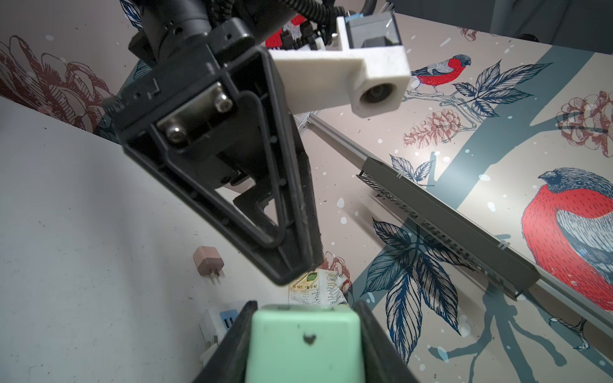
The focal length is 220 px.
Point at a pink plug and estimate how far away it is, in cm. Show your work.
Location: (207, 258)
Opposite edges: (194, 260), (222, 261)
Apparent size = sqrt((222 - 194)^2 + (261 - 260)^2) = 28 px
Physical size ≈ 5.0 cm
Depth = focal length * physical size / apparent size = 220 * 5.0 / 28 = 39.3 cm
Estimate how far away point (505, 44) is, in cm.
66.2
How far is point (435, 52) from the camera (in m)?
0.763
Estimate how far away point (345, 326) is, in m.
0.076
